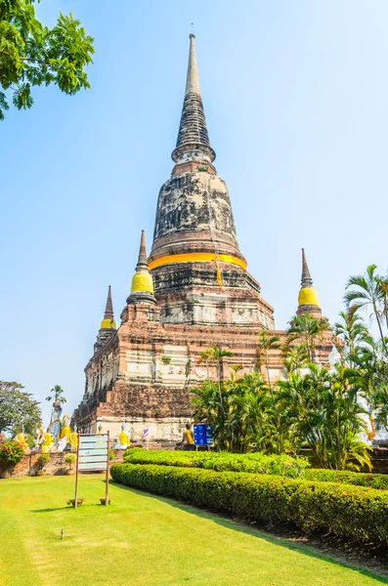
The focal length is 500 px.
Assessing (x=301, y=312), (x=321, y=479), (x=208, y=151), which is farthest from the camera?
(x=208, y=151)

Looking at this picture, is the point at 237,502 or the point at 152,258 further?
the point at 152,258

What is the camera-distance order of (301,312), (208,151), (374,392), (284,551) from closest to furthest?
(284,551), (374,392), (301,312), (208,151)

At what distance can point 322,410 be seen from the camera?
16328mm

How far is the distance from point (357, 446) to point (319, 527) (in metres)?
8.45

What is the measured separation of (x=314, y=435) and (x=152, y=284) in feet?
65.1

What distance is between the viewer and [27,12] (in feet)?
21.3

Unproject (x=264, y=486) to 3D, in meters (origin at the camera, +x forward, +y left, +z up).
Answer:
(9.70, -1.36, -3.76)

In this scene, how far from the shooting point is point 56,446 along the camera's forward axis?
26.5m

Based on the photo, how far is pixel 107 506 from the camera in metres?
11.7

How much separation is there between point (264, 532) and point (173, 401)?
775 inches

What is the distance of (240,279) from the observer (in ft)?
119

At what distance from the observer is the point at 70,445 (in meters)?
26.5

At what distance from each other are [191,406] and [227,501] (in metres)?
17.8

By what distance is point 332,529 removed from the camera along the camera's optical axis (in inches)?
318

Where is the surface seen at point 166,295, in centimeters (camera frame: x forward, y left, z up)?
(3475, 190, -17)

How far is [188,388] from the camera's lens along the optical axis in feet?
97.1

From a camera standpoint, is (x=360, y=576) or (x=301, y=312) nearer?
(x=360, y=576)

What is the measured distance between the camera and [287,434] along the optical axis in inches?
755

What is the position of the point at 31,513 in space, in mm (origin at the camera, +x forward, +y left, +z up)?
(11312, 3662, -4975)

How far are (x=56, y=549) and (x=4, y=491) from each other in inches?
350

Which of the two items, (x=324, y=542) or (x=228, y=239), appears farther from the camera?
(x=228, y=239)

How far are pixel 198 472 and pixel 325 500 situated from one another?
515cm
